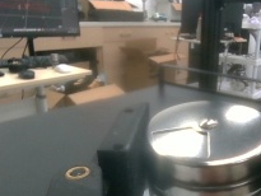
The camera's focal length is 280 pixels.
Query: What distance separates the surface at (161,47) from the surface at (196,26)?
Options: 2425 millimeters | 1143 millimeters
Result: 1143 millimeters
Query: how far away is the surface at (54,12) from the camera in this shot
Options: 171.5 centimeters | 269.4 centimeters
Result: 171.5 centimeters
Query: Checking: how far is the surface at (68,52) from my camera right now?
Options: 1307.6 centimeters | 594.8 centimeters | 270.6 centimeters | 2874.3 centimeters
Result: 270.6 centimeters
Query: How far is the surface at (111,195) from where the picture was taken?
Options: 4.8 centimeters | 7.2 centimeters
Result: 7.2 centimeters
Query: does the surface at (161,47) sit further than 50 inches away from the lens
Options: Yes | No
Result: Yes
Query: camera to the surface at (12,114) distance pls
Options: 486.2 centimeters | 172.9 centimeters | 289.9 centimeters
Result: 172.9 centimeters
